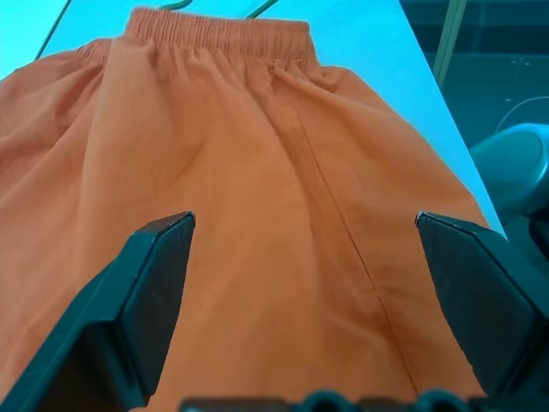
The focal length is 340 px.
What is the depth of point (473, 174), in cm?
19.6
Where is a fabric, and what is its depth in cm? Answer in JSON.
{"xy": [214, 118], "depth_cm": 19.8}
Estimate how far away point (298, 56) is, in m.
0.24
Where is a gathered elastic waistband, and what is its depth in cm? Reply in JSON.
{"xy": [266, 39], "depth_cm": 23.4}
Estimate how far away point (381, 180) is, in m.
0.17
